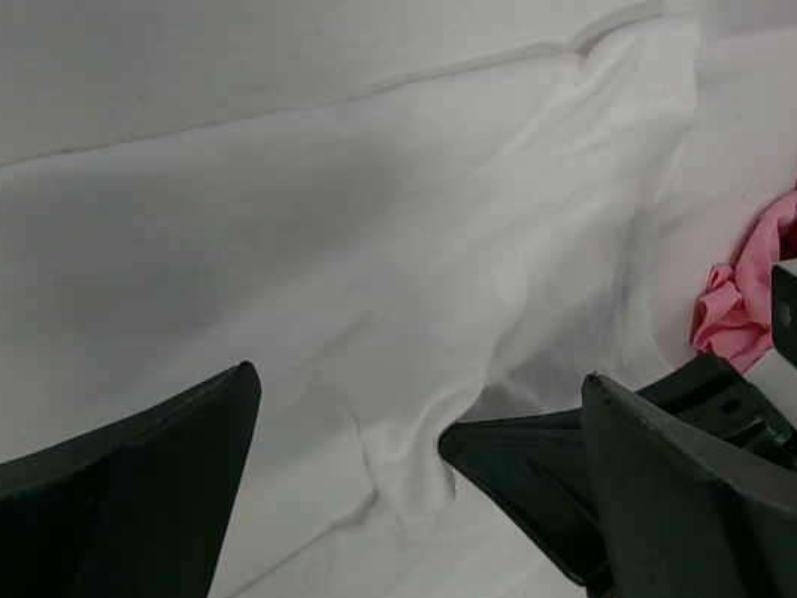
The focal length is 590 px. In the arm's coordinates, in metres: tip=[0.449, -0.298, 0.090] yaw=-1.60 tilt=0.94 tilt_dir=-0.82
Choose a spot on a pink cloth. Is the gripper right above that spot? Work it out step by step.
Pink cloth: pixel (733, 306)
Where the gripper would land: (280, 323)
Offset right in the picture ≈ 0.357 m
Offset up in the picture ≈ -0.053 m, after correcting for the viewing angle (in raw pixels, the point is above the landing spot)
Picture right, in the arm's axes = (cos(yaw), sin(yaw)) = (cos(-1.60), sin(-1.60)) = (-0.029, -1.000)
Picture up, in the arm's axes = (-sin(yaw), cos(yaw)) = (1.000, -0.029)
Move = offset right * picture right + offset up * picture up = 0.357 * (-0.029, -1.000) + (-0.053) * (1.000, -0.029) = (-0.063, -0.355) m
Goal = tip + move = (0.449, -0.298) + (-0.063, -0.355) = (0.386, -0.653) m
Distance to move = sqrt((-0.063)^2 + (-0.355)^2) = 0.361 m
Lined up (within 0.02 m)? 0.361 >= 0.02, so no
